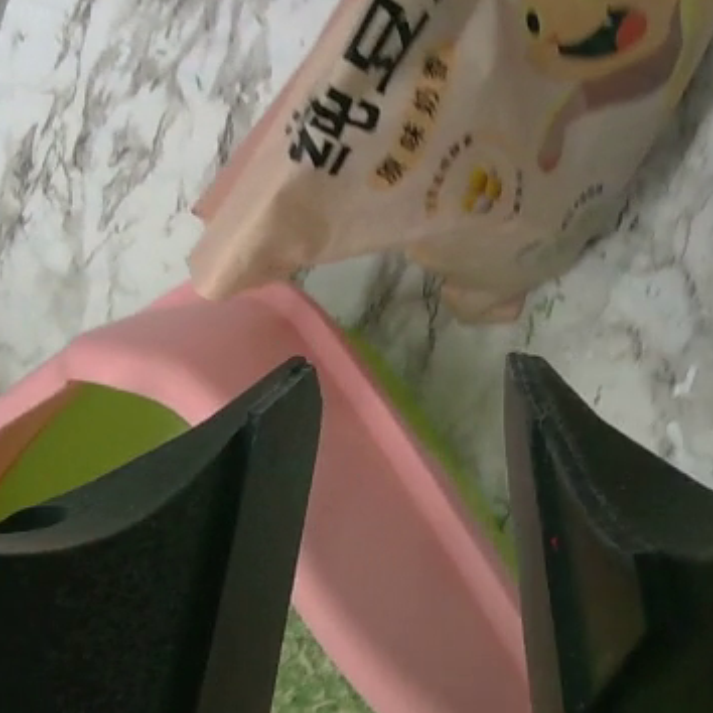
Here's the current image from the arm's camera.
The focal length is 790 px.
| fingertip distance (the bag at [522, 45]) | 5.9 inches |
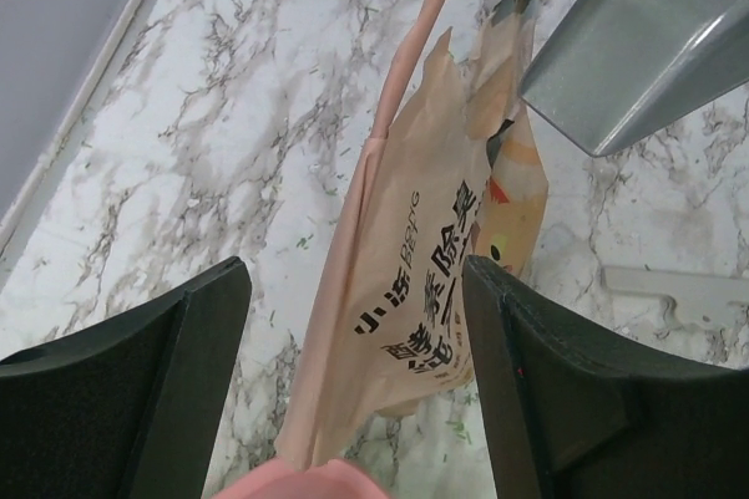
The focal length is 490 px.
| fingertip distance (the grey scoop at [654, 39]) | 6.3 inches |
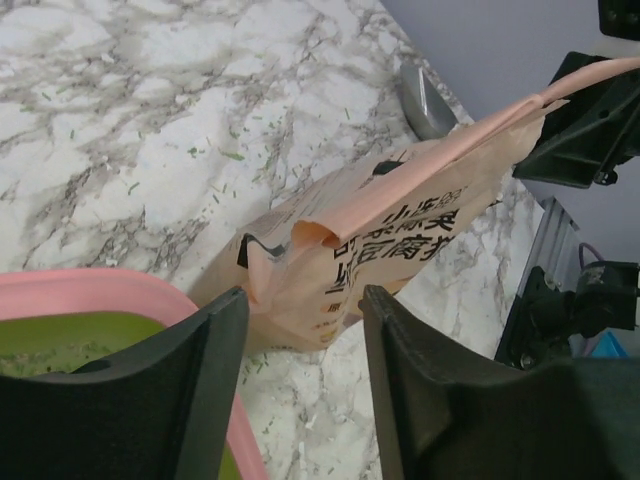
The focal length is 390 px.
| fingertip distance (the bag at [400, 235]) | 4.9 inches |
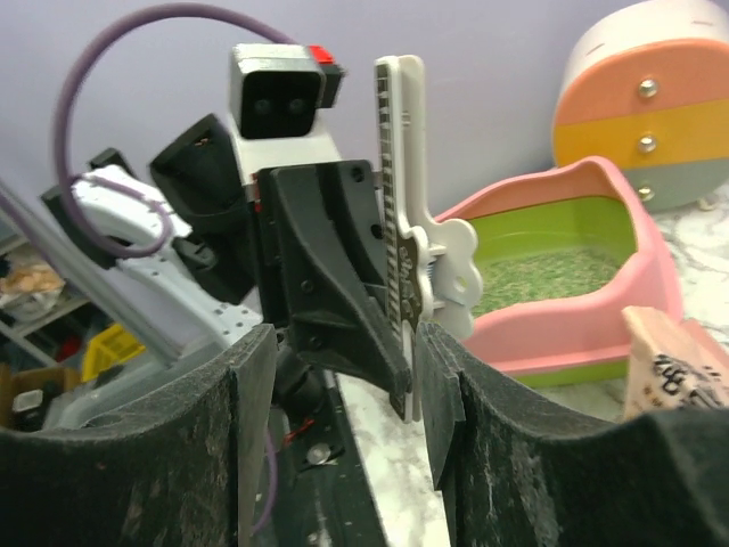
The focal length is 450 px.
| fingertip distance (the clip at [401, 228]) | 1.6 inches |
